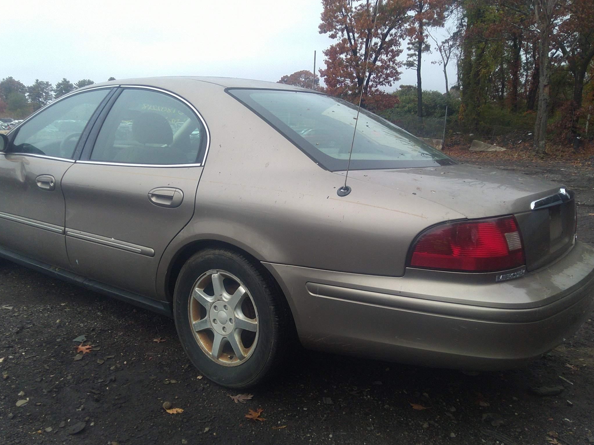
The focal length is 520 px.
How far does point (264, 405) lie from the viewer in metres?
2.53

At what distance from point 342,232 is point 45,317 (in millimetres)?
2377

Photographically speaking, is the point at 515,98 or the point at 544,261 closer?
the point at 544,261

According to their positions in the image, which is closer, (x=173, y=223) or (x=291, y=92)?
(x=173, y=223)

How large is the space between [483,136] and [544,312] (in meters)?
23.4

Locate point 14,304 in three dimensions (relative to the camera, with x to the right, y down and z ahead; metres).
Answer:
(-2.04, 0.59, 3.65)

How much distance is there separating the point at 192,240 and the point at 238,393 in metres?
0.82

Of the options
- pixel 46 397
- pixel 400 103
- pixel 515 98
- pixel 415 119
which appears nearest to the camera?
pixel 46 397

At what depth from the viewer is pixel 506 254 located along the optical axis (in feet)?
6.91

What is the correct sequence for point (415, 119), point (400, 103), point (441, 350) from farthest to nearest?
point (400, 103), point (415, 119), point (441, 350)

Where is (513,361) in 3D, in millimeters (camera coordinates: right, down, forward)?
(863, 557, 2100)

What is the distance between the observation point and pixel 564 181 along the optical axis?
11.4 metres

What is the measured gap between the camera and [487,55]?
24406 mm

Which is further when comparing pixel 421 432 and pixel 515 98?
pixel 515 98

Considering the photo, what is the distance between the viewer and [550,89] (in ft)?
75.5

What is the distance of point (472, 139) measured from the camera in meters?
24.0

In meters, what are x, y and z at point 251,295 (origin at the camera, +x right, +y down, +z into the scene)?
(-0.22, 0.35, 2.46)

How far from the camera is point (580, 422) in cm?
248

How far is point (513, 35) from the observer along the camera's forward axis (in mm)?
22183

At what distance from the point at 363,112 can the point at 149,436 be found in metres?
2.31

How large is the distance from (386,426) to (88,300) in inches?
96.6

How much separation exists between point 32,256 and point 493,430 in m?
3.12

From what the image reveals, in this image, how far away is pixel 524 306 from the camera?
2.05 m
